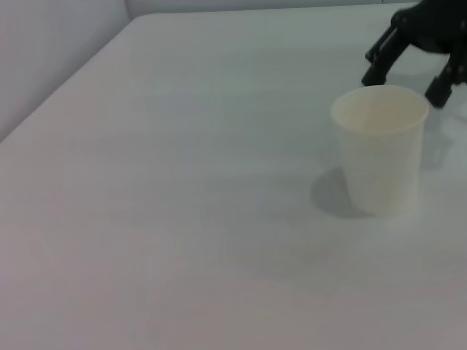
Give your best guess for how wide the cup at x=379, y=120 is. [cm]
Around 5.9 cm, I'd say.
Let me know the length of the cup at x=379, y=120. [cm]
around 9.7 cm
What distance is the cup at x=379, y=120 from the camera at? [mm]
Estimated at 459 mm.
